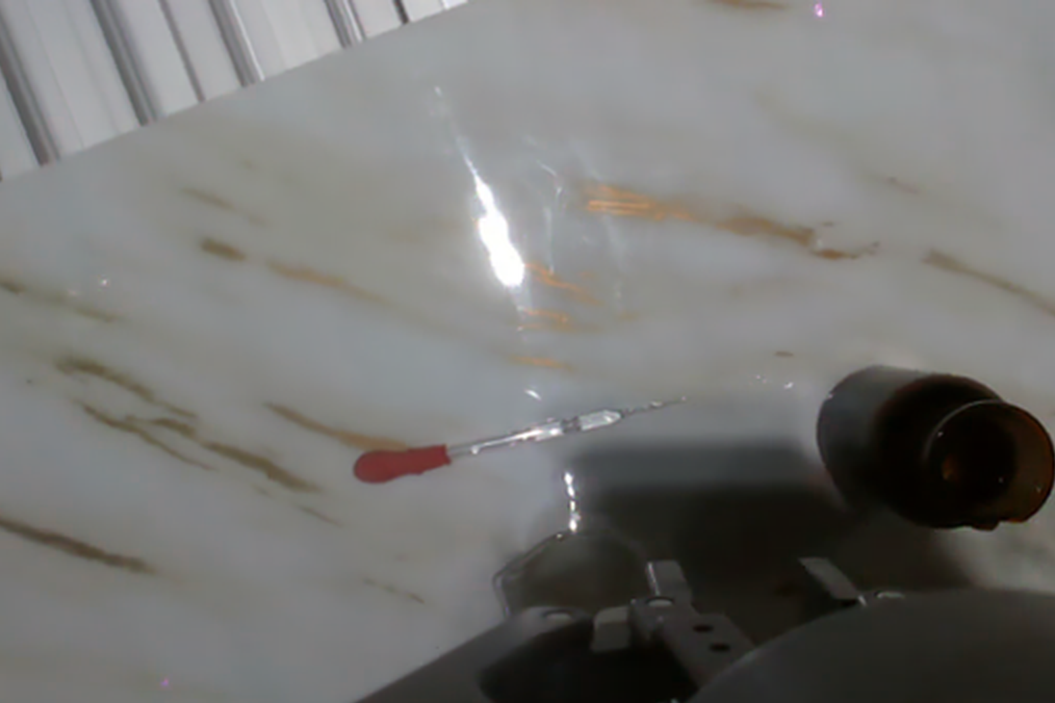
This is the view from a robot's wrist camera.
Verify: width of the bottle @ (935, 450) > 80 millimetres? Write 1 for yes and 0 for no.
0
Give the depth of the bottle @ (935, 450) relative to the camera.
30.7 centimetres
